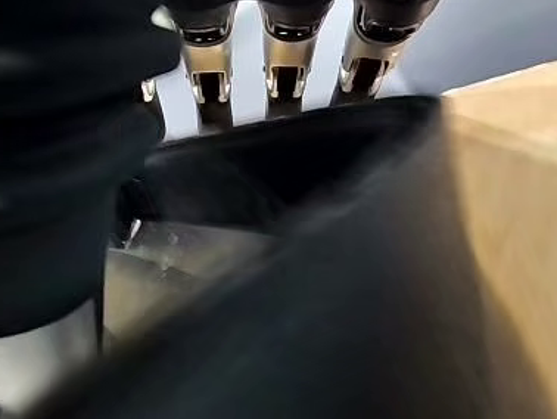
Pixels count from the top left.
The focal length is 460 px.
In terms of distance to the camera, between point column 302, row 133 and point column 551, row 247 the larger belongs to point column 551, row 247.
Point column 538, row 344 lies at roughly 4.5 in from the camera.
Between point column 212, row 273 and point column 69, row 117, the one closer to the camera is point column 69, row 117.
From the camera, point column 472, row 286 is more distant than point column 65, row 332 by 3.5 in.
